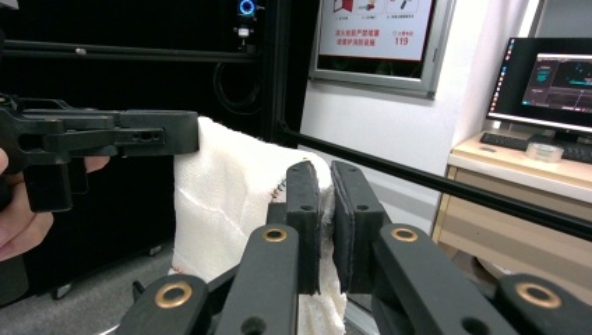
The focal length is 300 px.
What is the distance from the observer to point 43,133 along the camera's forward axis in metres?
0.130

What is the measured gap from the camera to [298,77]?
1503 millimetres

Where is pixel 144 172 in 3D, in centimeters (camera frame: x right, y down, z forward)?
(-69.1, 1.8, 139.0)

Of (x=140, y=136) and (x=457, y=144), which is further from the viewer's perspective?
(x=457, y=144)

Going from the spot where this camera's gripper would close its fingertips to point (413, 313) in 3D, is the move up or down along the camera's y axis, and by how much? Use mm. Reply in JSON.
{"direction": "down", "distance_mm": 18}

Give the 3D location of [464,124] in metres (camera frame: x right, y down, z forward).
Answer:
(0.661, -0.169, 1.175)

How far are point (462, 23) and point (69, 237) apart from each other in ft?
5.624

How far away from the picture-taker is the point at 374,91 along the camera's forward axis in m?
1.301

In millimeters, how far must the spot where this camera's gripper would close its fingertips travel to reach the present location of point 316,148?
1126

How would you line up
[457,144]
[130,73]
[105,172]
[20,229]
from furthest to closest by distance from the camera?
[105,172], [457,144], [130,73], [20,229]

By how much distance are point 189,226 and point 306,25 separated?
1.406 meters

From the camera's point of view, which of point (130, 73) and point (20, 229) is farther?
point (130, 73)

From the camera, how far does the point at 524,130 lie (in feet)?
4.493

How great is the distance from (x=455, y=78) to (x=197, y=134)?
1.133 metres

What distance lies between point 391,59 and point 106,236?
145.4 cm

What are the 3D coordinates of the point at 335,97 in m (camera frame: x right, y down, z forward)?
(0.197, -0.342, 1.450)

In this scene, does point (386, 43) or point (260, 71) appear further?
point (260, 71)

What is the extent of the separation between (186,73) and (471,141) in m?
1.192

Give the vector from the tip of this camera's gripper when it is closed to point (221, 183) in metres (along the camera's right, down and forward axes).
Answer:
(-0.051, 0.001, 0.063)

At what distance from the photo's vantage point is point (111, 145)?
0.153m

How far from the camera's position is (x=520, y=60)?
4.122 feet

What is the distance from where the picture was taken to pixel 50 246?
121.2 cm

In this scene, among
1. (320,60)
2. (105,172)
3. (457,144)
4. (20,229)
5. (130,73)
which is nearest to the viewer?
(20,229)

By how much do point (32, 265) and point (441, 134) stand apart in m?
1.677

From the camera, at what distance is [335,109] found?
146.5 cm

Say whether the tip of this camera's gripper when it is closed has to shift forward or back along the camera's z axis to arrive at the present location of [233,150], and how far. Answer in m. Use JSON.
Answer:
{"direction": "forward", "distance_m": 0.052}

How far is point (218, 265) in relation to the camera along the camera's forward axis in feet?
0.616
